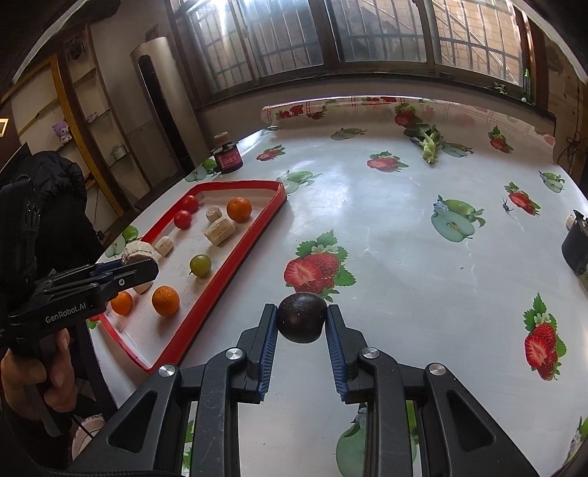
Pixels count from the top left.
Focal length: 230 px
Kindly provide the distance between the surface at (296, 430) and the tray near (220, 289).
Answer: ~15.8 cm.
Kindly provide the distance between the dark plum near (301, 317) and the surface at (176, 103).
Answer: ~212.7 cm.
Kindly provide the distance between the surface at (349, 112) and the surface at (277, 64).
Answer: ~139.4 cm.
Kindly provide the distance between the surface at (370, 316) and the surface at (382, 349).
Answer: ~3.3 cm.
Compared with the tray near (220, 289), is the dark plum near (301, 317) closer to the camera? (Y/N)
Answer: Y.
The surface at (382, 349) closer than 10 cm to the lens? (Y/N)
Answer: N.
